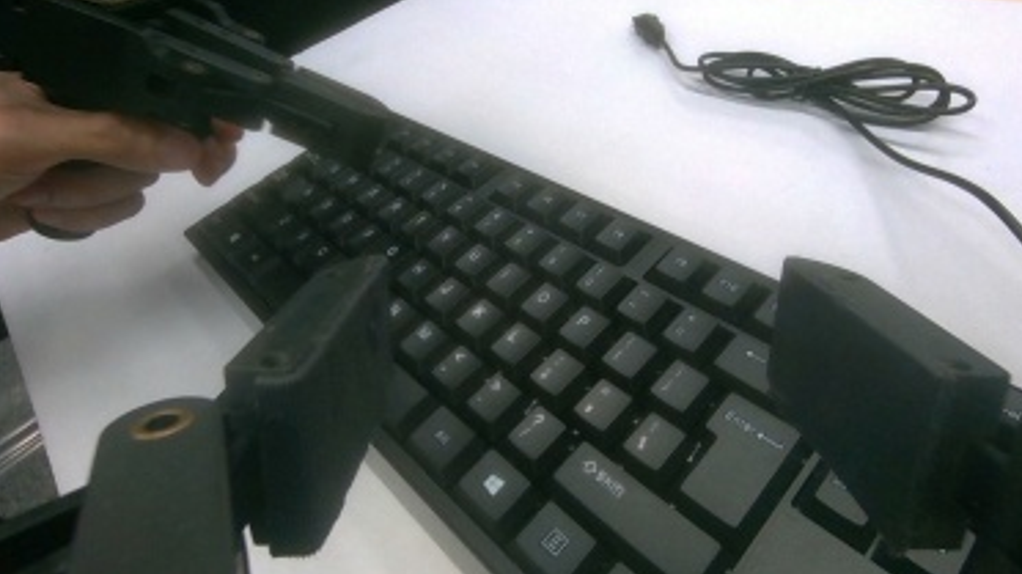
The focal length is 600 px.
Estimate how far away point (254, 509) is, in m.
0.066
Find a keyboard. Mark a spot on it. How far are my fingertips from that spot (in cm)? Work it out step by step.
Where the fingertips would meet: at (574, 287), depth ≈ 11.2 cm
Keyboard: at (586, 435), depth ≈ 17.7 cm
Forward = object depth - fingertip depth = 17.7 - 11.2 = 6.5 cm
Right of the fingertips ≈ 0.9 cm
Down from the fingertips ≈ 4.7 cm
Distance = sqrt(forward^2 + right^2 + down^2) = sqrt(6.5^2 + 0.9^2 + 4.7^2) = 8.1 cm
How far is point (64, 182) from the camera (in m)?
0.224
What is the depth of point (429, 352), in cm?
20.6
